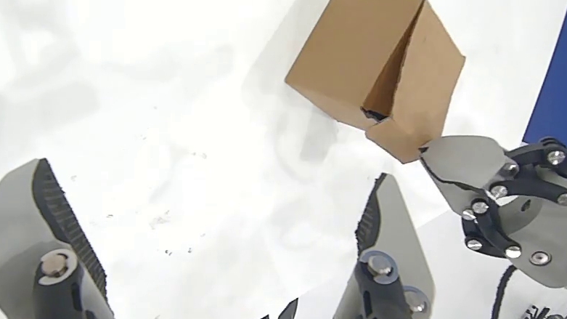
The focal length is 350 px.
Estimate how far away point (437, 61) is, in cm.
23.5
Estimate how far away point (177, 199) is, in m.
0.282
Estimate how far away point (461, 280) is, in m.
3.231
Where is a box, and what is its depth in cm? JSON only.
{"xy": [379, 63], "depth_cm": 22.5}
